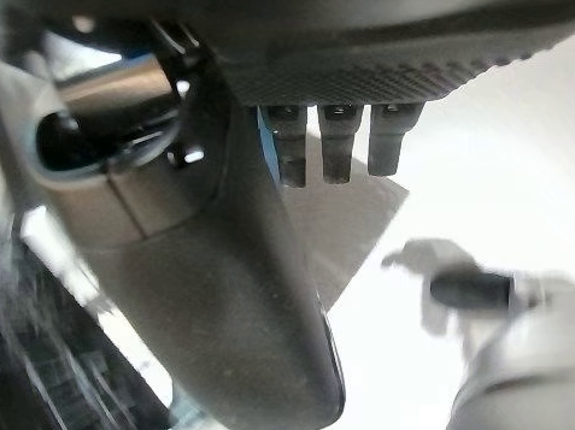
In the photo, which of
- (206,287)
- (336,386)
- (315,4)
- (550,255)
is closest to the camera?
(315,4)

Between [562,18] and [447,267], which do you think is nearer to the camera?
[562,18]

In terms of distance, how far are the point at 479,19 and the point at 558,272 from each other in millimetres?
601

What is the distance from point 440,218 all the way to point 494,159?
120mm

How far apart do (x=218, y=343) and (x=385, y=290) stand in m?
0.607

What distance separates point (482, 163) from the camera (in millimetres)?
575

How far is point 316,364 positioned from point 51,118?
0.088 metres

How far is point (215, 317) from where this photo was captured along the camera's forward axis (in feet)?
0.255

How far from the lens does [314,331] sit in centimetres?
9.5

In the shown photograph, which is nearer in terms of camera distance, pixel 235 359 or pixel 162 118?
pixel 162 118

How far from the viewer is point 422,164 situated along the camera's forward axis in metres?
0.620

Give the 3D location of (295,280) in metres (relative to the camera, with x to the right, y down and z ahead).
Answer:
(0.002, 0.015, 0.083)

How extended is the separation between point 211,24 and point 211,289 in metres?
0.045

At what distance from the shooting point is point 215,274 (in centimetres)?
6.9

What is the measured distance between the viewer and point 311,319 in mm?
93

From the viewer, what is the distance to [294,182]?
15.5 centimetres

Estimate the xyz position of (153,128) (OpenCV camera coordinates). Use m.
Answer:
(-0.019, -0.012, 0.054)

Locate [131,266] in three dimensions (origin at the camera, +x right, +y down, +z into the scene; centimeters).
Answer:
(-2.7, 0.9, 6.5)

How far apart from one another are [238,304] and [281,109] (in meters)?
0.057

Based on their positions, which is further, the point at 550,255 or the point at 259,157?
the point at 550,255

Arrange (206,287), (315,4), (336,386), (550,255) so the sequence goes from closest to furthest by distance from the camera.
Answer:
(315,4)
(206,287)
(336,386)
(550,255)

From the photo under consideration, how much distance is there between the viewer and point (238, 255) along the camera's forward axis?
0.068m

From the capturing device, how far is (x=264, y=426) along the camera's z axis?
0.447 ft
